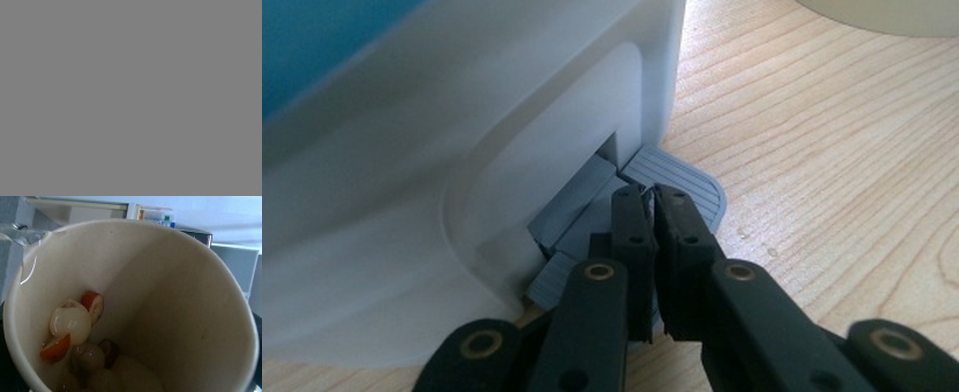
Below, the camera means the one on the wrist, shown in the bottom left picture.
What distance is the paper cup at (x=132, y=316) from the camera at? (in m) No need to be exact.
0.14 m
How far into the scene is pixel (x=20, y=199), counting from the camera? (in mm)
1441 mm
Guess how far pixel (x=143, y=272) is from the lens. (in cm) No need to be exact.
12 cm
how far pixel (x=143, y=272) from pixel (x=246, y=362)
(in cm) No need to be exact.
6 cm
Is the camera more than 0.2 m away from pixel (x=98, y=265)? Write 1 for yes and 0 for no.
0
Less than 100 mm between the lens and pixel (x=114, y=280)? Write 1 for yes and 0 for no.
0
